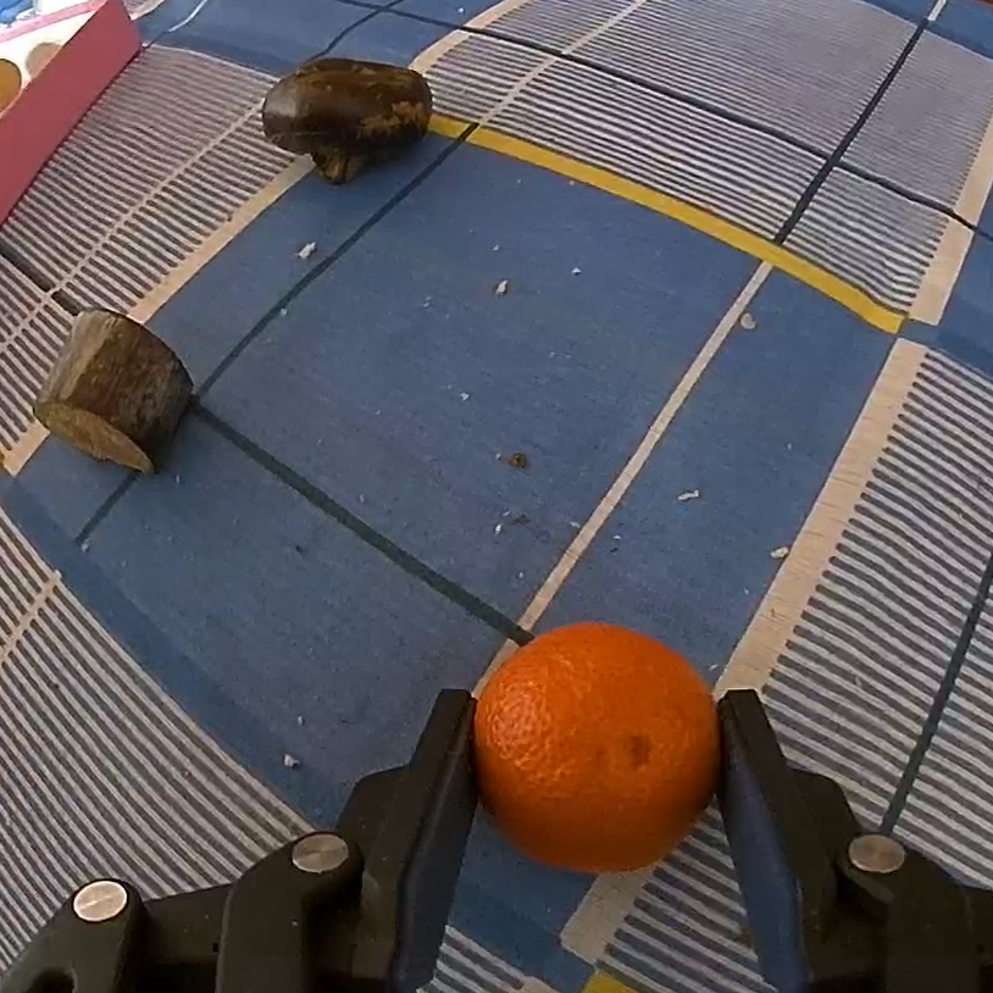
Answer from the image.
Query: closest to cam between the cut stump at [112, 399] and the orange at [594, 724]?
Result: orange
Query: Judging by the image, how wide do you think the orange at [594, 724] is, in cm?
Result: 3.6
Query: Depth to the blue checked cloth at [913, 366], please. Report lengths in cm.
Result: 16.3
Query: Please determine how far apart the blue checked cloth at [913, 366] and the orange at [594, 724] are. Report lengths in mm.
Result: 116
